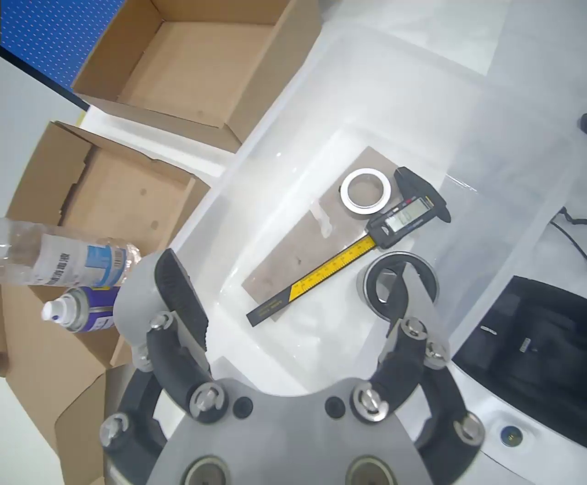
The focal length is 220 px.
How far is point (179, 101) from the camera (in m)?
0.325
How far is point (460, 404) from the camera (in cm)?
6.7
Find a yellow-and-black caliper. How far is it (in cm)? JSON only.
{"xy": [341, 254], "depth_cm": 22.8}
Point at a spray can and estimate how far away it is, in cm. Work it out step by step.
Position in the image: (74, 309)
Opposite edges: (80, 287), (80, 332)
Size in pixels = 332 − 287 = 45 px
Real size ≈ 4.2 cm
Depth = focal length × real size ÷ size in pixels = 220 × 4.2 ÷ 45 = 20.5 cm
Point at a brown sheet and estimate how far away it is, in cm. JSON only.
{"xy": [293, 248], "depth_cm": 24.9}
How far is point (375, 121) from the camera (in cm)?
24.6
